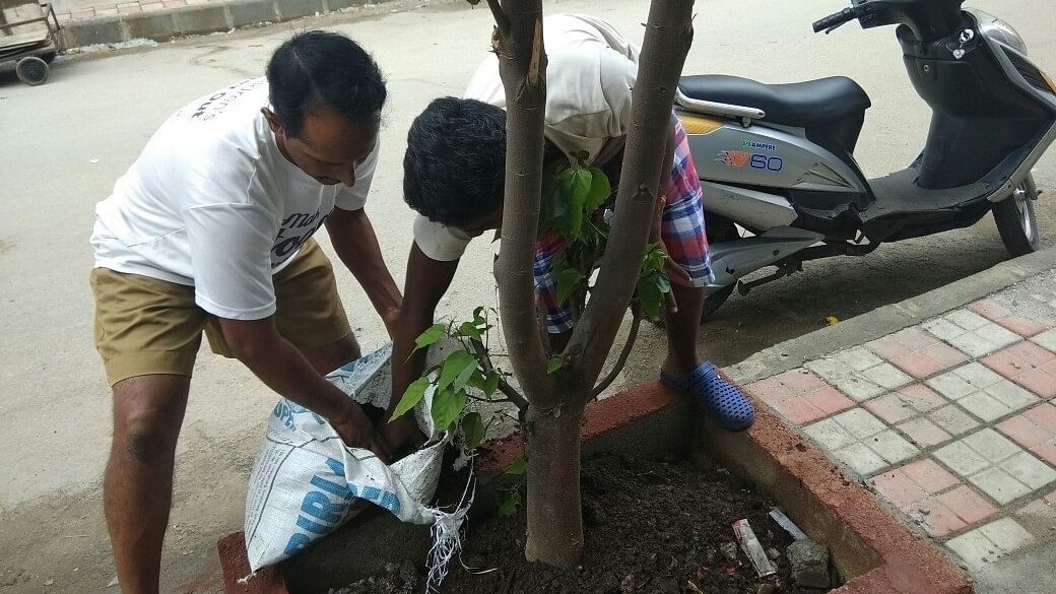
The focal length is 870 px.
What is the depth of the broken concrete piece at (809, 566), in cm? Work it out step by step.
Endpoints: (808, 538), (808, 588)
Real size ≈ 11.0 cm
Size in pixels = 588 − 538 = 50 px
Distance = focal length × real size ÷ size in pixels = 870 × 11.0 ÷ 50 = 191.4 cm
